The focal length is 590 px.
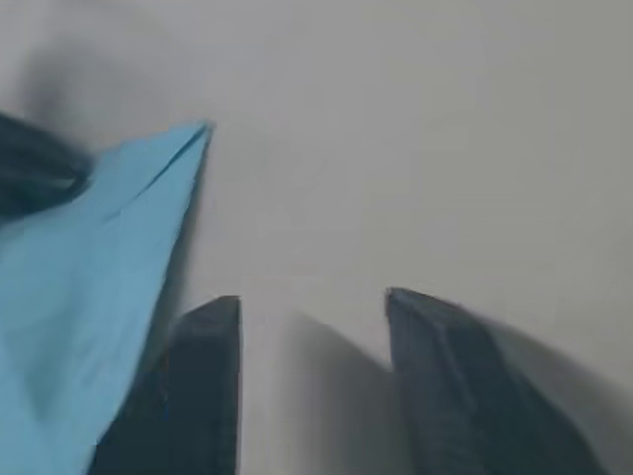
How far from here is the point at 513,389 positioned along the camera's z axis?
0.070 m

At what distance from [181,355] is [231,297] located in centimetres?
1.8

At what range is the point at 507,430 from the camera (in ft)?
0.214

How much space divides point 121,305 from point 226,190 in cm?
3.9

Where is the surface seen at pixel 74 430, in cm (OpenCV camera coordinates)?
(-5.6, 4.5, 13.2)

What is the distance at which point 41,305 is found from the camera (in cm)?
15.5

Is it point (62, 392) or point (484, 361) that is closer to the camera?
point (484, 361)

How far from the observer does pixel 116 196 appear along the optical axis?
15.9 cm

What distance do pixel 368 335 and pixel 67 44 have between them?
165 mm

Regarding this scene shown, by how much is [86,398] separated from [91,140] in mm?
81

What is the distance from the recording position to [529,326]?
9.8 cm

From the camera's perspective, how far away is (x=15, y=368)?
15.0 cm

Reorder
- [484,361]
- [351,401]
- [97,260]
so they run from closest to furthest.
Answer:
[484,361] → [351,401] → [97,260]

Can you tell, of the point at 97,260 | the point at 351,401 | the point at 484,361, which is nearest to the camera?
the point at 484,361

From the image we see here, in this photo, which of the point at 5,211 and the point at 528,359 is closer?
the point at 528,359

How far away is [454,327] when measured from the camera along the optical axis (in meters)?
0.080

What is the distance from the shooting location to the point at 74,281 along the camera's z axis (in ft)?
0.503

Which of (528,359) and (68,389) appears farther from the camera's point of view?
(68,389)

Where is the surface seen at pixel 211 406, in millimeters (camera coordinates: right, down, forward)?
(-12, 19, 66)

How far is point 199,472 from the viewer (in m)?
0.059

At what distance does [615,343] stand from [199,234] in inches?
3.47

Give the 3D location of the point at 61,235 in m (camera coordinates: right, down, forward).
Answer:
(-0.073, 0.000, 0.162)

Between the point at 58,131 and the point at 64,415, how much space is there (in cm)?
9.7
